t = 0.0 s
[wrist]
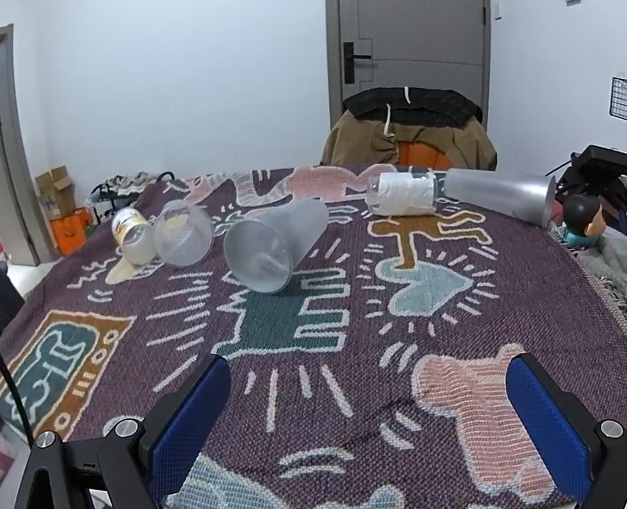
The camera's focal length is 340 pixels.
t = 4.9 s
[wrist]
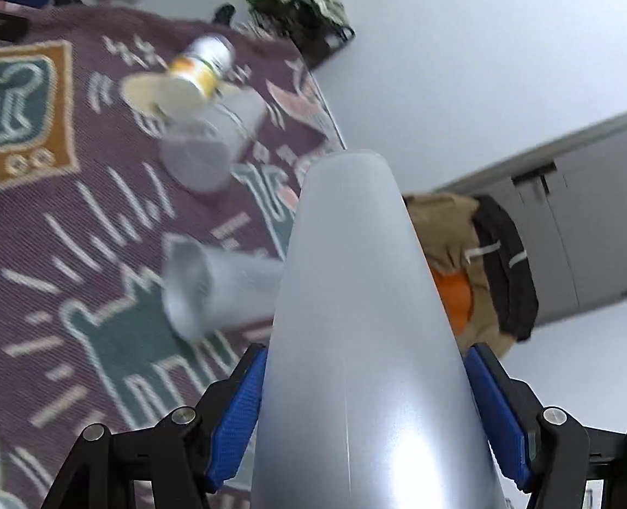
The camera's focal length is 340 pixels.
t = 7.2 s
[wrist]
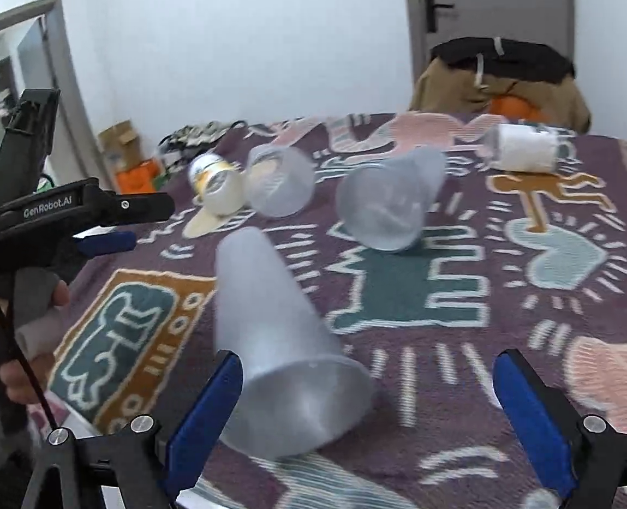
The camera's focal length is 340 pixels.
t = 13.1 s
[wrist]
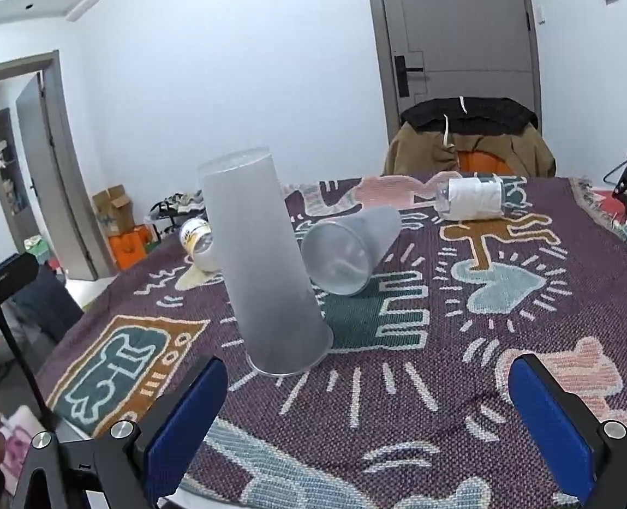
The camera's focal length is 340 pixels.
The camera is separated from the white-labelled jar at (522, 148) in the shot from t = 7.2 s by 0.357 meters.
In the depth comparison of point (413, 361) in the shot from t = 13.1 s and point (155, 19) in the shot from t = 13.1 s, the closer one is point (413, 361) in the shot from t = 13.1 s.
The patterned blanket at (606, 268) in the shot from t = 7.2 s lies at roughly 0.225 meters from the camera.
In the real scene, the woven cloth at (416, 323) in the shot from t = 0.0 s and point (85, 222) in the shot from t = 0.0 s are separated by 2.651 meters, point to point.
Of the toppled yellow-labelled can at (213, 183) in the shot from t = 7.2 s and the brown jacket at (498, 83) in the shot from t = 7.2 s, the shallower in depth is the toppled yellow-labelled can.
